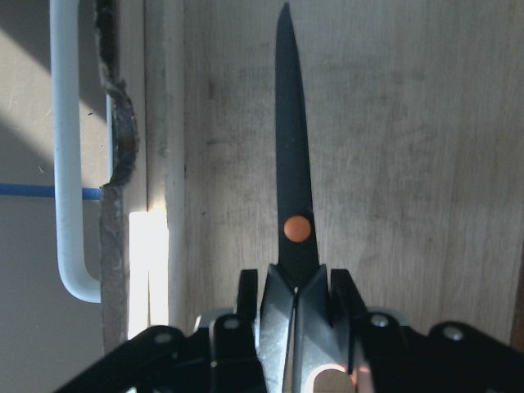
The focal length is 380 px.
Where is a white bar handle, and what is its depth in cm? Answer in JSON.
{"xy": [77, 280], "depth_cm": 19.1}
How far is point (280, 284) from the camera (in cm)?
14.1
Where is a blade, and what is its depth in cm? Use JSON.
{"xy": [297, 257], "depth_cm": 14.4}
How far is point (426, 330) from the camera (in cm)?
23.1
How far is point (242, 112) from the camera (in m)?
0.220
